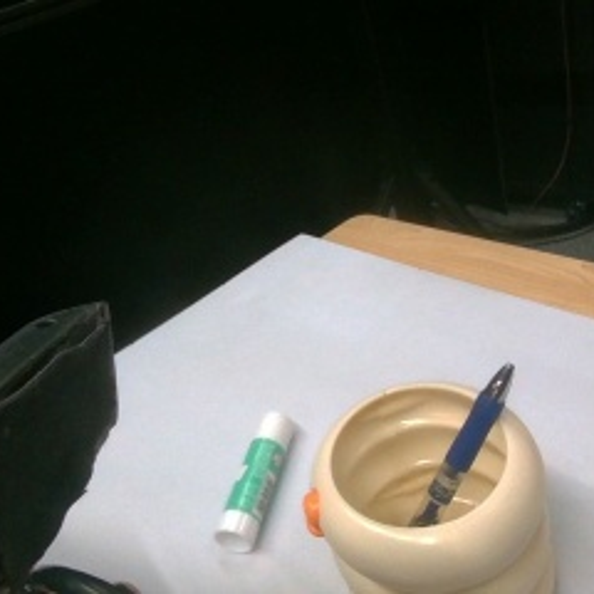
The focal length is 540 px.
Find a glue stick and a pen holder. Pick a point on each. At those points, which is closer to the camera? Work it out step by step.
Glue stick: pixel (248, 501), depth: about 33.6 cm
Pen holder: pixel (481, 550), depth: about 20.0 cm
Depths: 20.0 < 33.6
Closer: pen holder
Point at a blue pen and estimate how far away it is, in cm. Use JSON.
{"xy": [486, 412], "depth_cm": 23.5}
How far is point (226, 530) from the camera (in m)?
0.323
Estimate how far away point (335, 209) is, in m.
1.524
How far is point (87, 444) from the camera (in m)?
0.081
